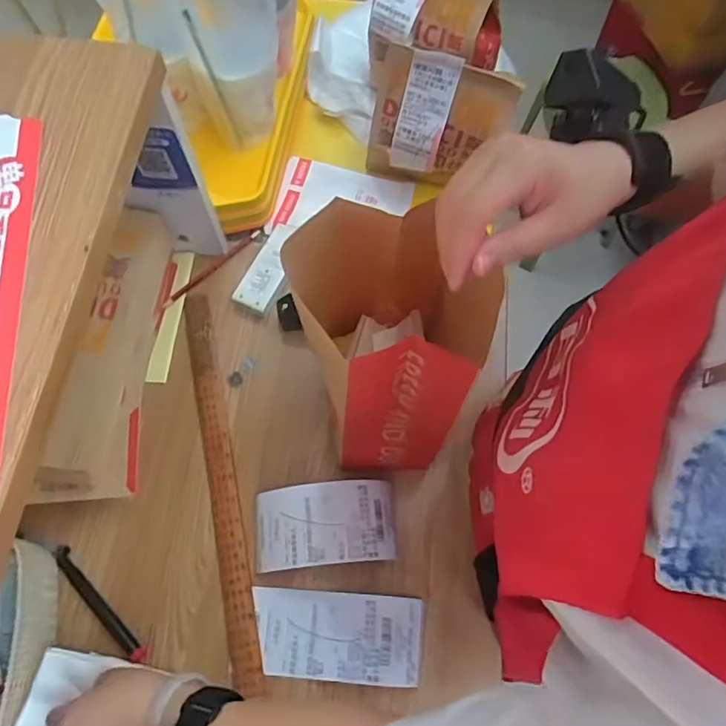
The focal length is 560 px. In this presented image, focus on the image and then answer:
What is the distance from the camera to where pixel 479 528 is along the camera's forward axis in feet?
1.680

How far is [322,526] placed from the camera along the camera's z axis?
1.828 feet

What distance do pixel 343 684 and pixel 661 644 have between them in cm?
41.7

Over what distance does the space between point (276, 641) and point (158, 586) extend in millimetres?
134

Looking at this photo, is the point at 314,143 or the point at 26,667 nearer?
the point at 26,667

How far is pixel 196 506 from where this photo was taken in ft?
1.991

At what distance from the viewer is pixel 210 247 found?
0.713 metres

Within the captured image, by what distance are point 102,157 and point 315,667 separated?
1.620 ft

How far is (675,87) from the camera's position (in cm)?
115.2

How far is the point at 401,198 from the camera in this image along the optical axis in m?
0.740

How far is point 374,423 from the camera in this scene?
1.582 feet

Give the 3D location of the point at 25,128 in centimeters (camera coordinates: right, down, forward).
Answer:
(-25.8, -18.0, 42.9)

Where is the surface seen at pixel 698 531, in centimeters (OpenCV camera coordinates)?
(12.1, 6.1, 20.2)

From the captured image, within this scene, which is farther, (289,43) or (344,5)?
(344,5)

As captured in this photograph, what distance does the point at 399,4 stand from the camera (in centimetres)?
64.6

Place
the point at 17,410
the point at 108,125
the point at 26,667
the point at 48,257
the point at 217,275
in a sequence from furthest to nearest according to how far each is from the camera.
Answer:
the point at 217,275 > the point at 26,667 > the point at 108,125 > the point at 48,257 > the point at 17,410

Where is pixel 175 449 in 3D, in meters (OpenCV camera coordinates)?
(-0.209, 0.096, 0.625)

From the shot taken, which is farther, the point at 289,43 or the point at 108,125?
the point at 289,43

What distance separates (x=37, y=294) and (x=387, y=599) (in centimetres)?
42.0

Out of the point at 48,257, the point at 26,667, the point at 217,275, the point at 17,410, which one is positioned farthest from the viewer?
the point at 217,275

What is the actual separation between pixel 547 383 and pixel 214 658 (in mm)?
421

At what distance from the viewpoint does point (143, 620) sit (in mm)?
566

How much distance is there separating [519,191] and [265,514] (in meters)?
0.424
